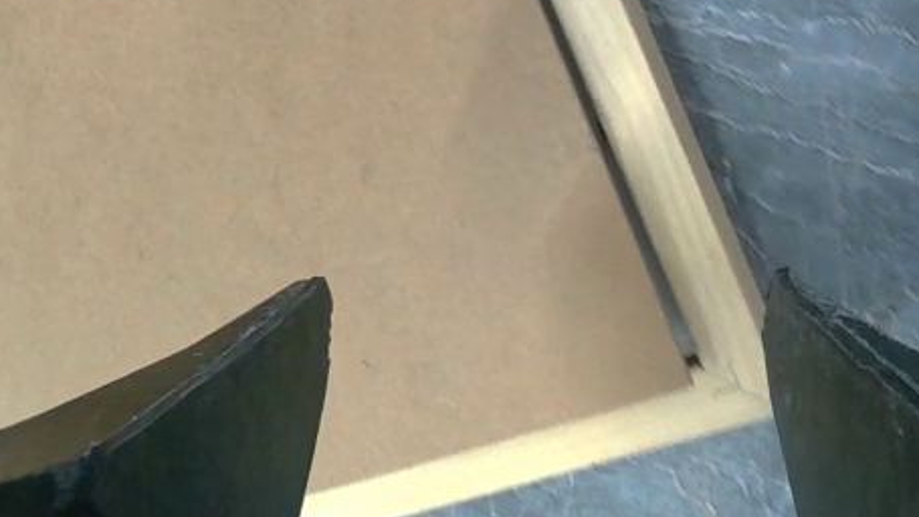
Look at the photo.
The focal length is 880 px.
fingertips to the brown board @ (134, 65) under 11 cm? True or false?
False

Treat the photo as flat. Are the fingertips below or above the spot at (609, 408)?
Above

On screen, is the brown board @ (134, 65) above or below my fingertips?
Above

